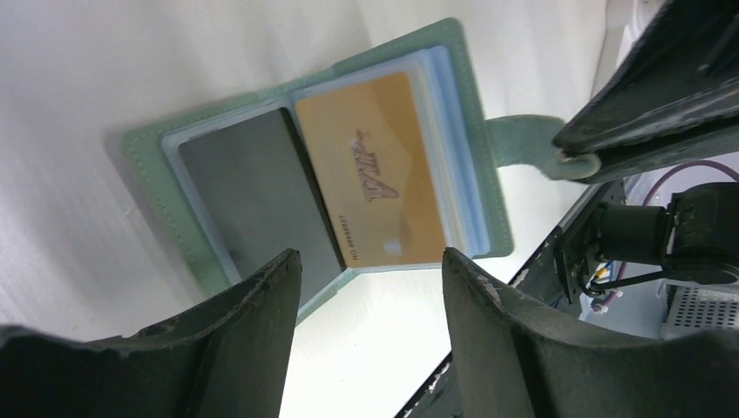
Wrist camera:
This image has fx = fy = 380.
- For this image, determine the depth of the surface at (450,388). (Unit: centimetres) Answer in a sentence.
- In camera coordinates, the surface at (450,388) has a depth of 26.5 centimeters.
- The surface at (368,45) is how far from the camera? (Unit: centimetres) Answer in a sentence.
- Looking through the camera, the surface at (368,45) is about 20.4 centimeters away.
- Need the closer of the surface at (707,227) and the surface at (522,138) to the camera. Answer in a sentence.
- Of the surface at (522,138) and the surface at (707,227), the one nearer the lens is the surface at (522,138).
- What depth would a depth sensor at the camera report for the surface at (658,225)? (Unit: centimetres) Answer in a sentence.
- The surface at (658,225) is at a depth of 36.9 centimeters.
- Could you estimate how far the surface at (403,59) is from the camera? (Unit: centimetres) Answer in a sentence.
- The distance between the lens and the surface at (403,59) is 14.2 centimeters.
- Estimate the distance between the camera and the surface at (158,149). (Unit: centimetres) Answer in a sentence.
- Along the camera's viewing axis, the surface at (158,149) is 13.9 centimeters out.
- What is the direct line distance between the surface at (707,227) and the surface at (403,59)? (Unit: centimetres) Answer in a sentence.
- The surface at (707,227) and the surface at (403,59) are 34.3 centimeters apart.
